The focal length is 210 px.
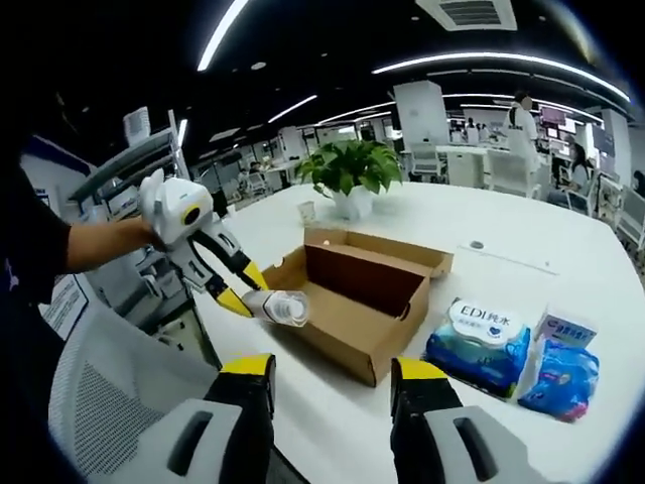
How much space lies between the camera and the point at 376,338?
1.055 feet

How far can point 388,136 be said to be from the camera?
5220mm

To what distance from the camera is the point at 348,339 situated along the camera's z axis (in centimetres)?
33.4

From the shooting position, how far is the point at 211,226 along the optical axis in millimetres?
234

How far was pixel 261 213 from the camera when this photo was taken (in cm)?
126.9

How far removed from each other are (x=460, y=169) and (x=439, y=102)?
3062mm

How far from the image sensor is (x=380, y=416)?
0.212 metres

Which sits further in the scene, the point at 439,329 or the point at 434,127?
the point at 434,127

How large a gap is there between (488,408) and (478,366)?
0.066 metres

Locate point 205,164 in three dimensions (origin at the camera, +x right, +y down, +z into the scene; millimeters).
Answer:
(-3765, -2761, 4928)

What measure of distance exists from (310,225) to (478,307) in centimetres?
69.7

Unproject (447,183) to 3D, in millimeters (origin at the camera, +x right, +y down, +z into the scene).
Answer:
(1743, -1173, 2785)

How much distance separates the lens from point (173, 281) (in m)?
1.829

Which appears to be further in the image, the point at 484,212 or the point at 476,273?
the point at 484,212

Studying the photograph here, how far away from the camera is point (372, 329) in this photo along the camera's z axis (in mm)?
341

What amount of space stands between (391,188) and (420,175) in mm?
2665

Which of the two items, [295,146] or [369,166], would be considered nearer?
[369,166]
